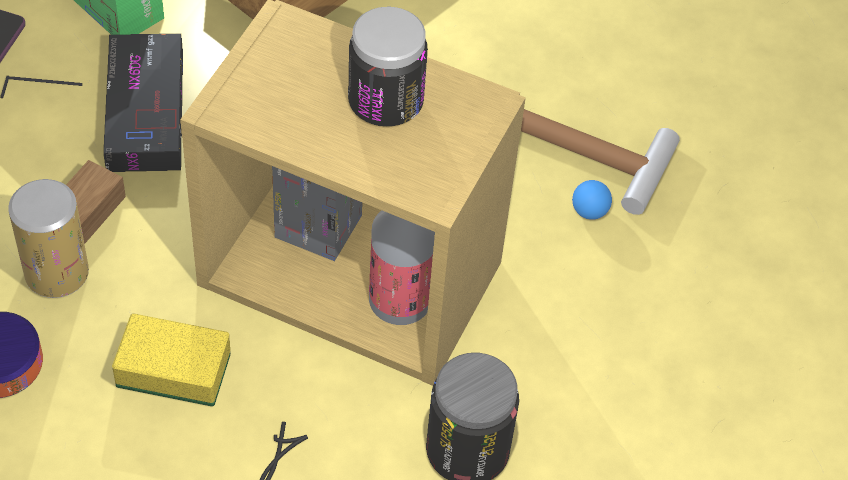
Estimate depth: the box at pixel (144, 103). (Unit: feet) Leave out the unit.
6.2
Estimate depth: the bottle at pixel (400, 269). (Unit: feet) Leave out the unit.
5.5
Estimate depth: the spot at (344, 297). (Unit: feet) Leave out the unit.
5.8
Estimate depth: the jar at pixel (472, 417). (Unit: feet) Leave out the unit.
5.2
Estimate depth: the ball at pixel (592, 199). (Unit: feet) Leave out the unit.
6.0
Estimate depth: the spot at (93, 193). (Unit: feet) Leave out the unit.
6.0
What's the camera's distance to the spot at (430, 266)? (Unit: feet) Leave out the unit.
5.6
